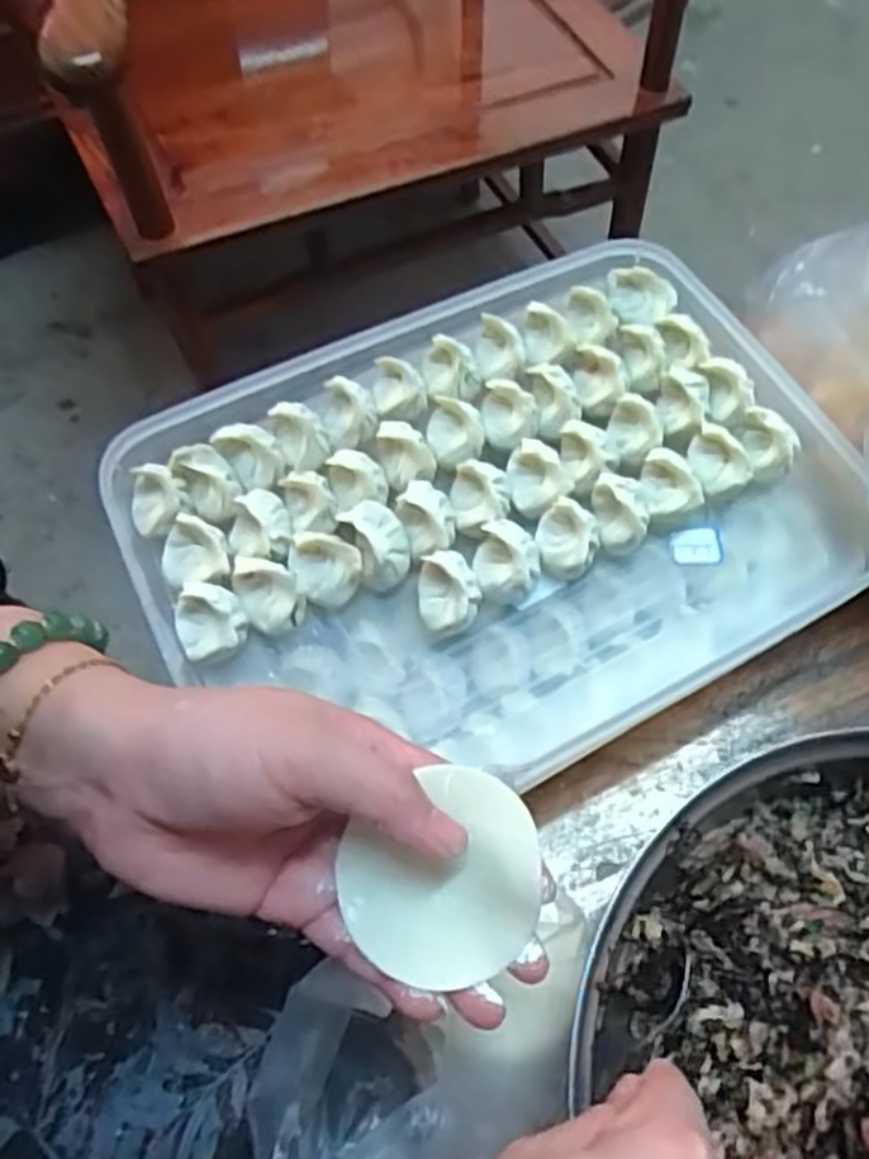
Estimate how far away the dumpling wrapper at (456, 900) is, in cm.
29.0
